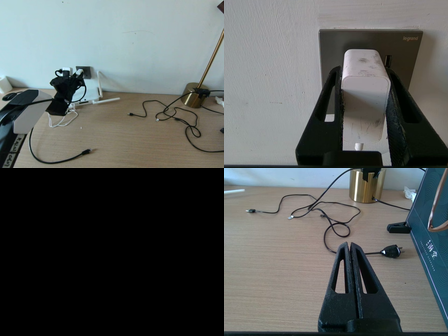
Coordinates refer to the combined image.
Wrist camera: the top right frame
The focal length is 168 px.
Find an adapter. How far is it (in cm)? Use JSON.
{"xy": [365, 97], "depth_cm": 10.4}
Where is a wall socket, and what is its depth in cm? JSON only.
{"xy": [404, 51], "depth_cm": 14.6}
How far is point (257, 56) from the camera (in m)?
0.149
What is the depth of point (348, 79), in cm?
9.9
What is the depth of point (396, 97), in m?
0.094
